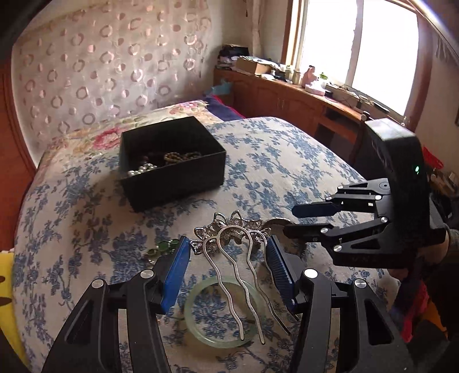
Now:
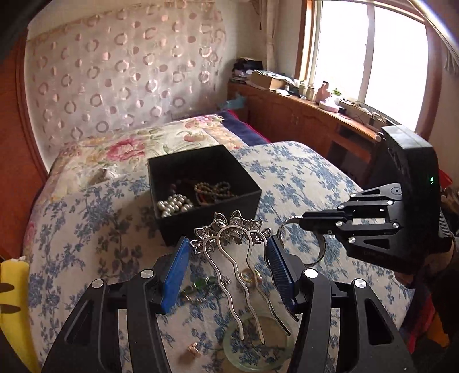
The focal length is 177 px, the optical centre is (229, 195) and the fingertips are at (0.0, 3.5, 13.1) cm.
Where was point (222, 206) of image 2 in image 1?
[184, 166]
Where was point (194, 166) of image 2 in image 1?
[166, 138]
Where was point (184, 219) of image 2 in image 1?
[146, 178]
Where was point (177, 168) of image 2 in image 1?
[150, 141]
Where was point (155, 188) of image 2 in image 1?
[126, 159]
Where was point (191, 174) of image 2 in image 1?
[164, 147]
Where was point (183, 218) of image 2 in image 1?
[144, 177]
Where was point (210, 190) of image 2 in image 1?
[180, 159]
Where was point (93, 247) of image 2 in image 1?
[70, 220]
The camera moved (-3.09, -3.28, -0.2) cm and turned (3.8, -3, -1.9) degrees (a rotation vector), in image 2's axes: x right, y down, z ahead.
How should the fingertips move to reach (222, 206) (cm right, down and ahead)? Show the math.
Same point in image 1: (184, 166)
Lens distortion: small
Corrected for the turn = (184, 166) rotated by (-3.8, 3, 1.9) degrees = (195, 177)
Disparity in y = 177 - 206 = -29 px
Pixels from centre = 177 - 195 = -18 px
Depth = (focal length * move down - pixels from centre * move ahead) / disparity = (177 * (-3.28) - (-18) * (-0.2)) / (-29) = (-580.56 - 3.6) / (-29) = -584.16 / (-29) = 20.1 cm
Right of the camera = (x - centre x) * depth / focal length = (222 - 229) * 20.1 / 177 = -0.8 cm
Down from the camera = (y - centre y) * depth / focal length = (206 - 195) * 20.1 / 177 = 1.2 cm
From the fingertips = (right, down, depth) - fingertips = (-0.8, 1.2, 20.1) - (0.0, 3.5, 13.1) = (-0.8, -2.3, 7.0) cm
Is that point where the fingertips would close? no
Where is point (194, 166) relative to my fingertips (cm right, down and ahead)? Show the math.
Same point in image 1: (166, 138)
Lens distortion: too large to triangulate
Estimated depth: about 28.5 cm
Right of the camera: about -5.8 cm
Down from the camera: about -4.8 cm
From the fingertips = (right, down, depth) - fingertips = (-5.8, -4.8, 28.5) - (0.0, 3.5, 13.1) = (-5.8, -8.3, 15.4) cm
Is that point where the fingertips would close? no
